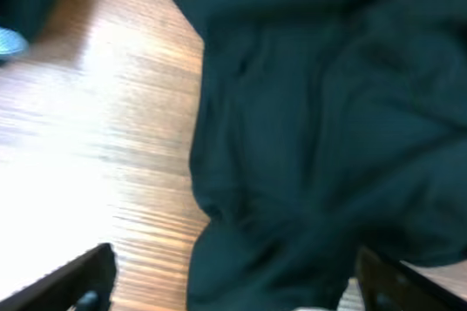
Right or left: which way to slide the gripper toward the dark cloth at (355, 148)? Right, as far as I can tell.
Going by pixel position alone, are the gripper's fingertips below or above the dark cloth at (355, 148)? The gripper's fingertips appear below the dark cloth at (355, 148) in the image.
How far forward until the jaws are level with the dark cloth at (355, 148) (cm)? The dark cloth at (355, 148): 15.8 cm.
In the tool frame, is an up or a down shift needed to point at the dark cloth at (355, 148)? It's down in the gripper's frame.
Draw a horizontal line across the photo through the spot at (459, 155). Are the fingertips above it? No.
